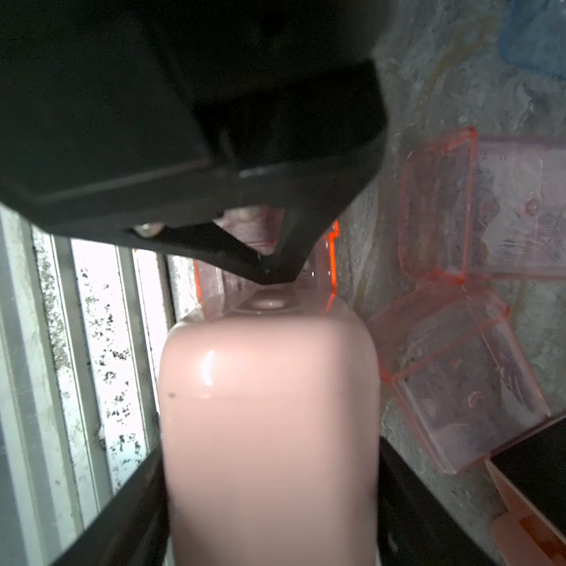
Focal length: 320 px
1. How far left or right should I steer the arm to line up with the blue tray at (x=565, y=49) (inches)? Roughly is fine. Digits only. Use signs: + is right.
5
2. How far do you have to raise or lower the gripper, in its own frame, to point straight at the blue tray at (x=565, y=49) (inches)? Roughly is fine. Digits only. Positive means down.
-4
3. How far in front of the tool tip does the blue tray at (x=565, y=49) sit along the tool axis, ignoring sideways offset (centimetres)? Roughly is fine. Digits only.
10
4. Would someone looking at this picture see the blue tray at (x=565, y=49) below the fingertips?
no
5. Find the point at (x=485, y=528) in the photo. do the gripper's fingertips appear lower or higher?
higher
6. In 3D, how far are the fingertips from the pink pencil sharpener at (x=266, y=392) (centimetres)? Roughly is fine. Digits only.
3
